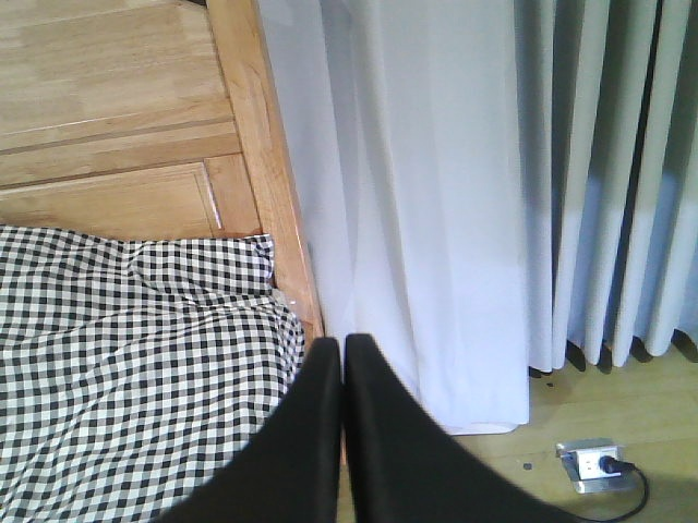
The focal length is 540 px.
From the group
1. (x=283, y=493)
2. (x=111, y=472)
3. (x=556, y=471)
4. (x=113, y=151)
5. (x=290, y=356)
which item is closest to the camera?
(x=283, y=493)

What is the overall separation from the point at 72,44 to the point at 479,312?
82.9 centimetres

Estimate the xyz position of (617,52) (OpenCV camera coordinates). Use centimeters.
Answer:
(50.9, -33.6, 99.8)

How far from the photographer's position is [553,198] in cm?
111.5

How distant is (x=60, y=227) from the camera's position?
0.92 metres

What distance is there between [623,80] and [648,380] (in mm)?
725

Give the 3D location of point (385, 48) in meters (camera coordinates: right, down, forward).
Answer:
(0.074, -0.292, 0.841)

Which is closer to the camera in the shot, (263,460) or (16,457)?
(263,460)

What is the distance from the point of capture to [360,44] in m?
0.86

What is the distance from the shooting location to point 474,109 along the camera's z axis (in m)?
0.92

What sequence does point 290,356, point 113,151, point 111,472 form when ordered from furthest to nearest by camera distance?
1. point 113,151
2. point 290,356
3. point 111,472

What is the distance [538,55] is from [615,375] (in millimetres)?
813

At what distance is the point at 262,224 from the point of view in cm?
91.8

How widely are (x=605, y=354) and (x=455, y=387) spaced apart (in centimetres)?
49.3

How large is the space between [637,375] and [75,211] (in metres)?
1.28

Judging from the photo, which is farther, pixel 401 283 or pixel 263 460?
pixel 401 283

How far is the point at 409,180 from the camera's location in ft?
3.09

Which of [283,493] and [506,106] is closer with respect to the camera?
[283,493]

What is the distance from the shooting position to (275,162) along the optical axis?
33.82 inches

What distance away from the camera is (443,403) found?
1.12m

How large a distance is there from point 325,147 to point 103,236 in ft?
1.36

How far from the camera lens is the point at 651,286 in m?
1.25

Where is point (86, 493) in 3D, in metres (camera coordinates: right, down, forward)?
(-0.293, 0.299, 0.640)
